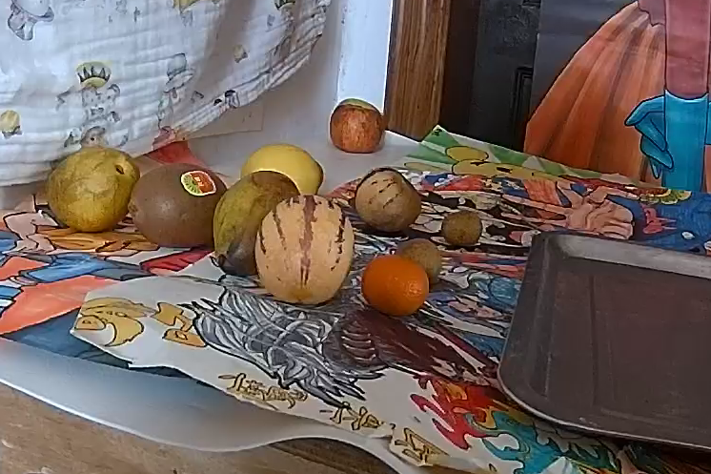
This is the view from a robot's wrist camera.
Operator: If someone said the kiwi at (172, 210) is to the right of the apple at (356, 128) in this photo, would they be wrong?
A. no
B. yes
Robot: B.
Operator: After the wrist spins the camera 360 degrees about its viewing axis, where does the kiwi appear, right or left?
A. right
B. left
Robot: B.
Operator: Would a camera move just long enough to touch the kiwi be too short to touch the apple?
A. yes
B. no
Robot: A.
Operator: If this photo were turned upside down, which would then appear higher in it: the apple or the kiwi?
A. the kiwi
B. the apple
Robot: A.
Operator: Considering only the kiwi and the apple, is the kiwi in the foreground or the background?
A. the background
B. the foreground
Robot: B.
